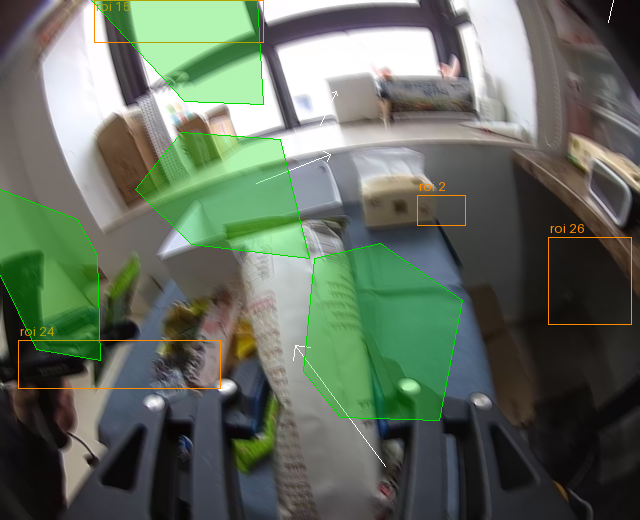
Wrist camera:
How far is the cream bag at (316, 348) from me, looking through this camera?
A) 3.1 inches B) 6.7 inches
A)
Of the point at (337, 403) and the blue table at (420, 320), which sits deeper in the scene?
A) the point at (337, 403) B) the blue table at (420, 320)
B)
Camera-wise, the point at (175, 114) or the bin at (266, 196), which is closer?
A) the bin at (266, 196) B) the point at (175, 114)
A)
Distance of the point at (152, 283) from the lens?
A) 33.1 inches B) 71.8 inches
A)
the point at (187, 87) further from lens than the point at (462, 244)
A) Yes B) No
A)
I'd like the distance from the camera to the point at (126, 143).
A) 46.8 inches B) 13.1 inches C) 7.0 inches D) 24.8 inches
D)
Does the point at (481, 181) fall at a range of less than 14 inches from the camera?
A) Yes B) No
B)
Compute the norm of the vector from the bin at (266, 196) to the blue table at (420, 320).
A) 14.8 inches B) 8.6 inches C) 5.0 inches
A)
